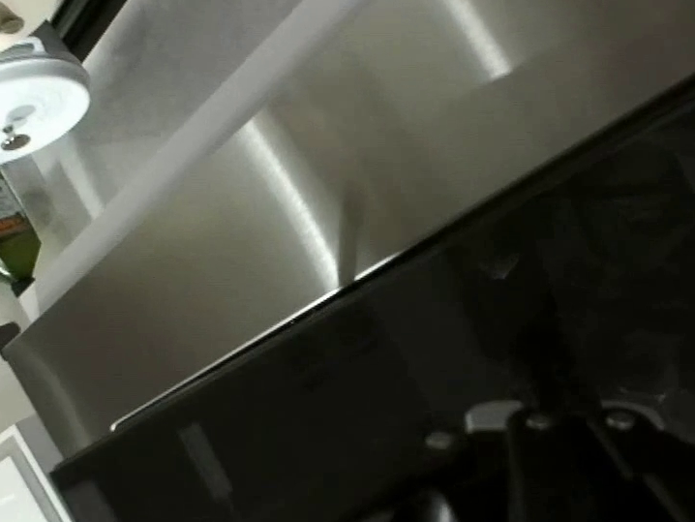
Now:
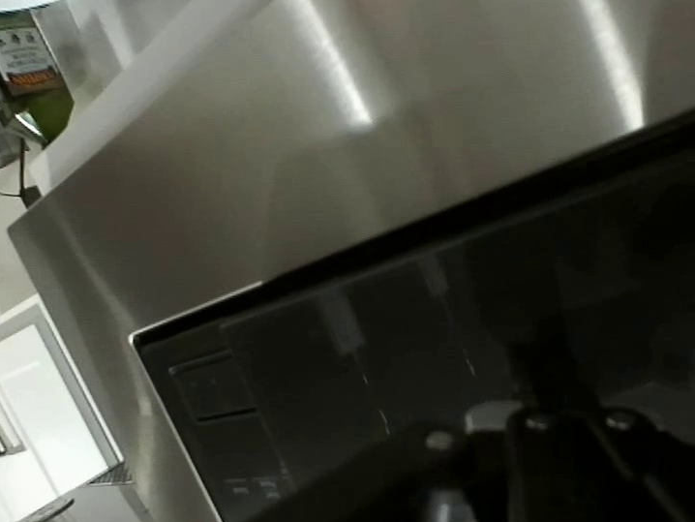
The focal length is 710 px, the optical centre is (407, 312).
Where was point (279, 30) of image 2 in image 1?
[217, 175]
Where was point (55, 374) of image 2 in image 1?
[32, 504]
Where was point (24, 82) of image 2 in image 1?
out of view
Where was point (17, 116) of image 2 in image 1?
out of view
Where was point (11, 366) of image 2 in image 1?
out of view
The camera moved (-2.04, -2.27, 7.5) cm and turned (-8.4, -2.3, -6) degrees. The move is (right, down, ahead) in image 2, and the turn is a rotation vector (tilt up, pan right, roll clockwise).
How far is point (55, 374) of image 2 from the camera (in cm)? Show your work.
In image 1: (32, 504)
Lens distortion: small
Corrected for the turn = (32, 504) rotated by (8.4, 2.3, 6) degrees = (64, 357)
Shift in y = 357 - 374 = -17 px
Pixels from centre = 357 - 312 = 45 px
Depth = (focal length * move down - pixels from centre * move ahead) / shift = (710 * (-2.27) - 45 * 7.5) / (-17) = (-1611.7 - 337.5) / (-17) = -1949.2 / (-17) = 114.7 cm
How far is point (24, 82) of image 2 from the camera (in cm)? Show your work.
In image 1: out of view, so can't triangulate
Depth by eye ≈ 122.2 cm
